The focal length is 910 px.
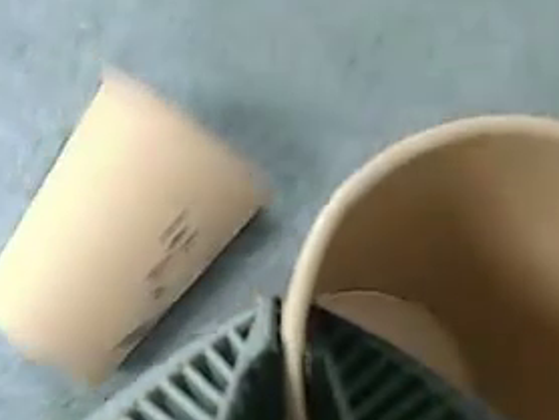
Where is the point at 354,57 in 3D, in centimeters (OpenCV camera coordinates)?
(3.2, -6.4, 38.1)

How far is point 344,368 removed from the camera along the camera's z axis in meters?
0.11

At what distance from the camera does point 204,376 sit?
11.6cm

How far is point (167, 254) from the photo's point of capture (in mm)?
325

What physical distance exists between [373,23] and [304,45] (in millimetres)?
31

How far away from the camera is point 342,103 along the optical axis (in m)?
0.38

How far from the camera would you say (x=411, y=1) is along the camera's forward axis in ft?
1.26

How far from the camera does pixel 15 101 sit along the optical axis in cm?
40.4

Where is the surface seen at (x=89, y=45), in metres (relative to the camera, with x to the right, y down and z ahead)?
(-0.084, -0.073, 0.409)

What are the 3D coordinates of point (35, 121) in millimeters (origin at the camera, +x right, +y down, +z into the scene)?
(-104, -38, 398)

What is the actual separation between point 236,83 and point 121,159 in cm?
8.3

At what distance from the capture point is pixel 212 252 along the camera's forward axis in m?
0.34

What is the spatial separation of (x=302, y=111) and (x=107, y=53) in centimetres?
9.4

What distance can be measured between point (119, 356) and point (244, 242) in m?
0.07

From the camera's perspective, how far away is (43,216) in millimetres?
334

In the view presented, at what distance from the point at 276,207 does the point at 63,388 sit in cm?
10.5

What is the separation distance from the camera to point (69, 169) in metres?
0.34
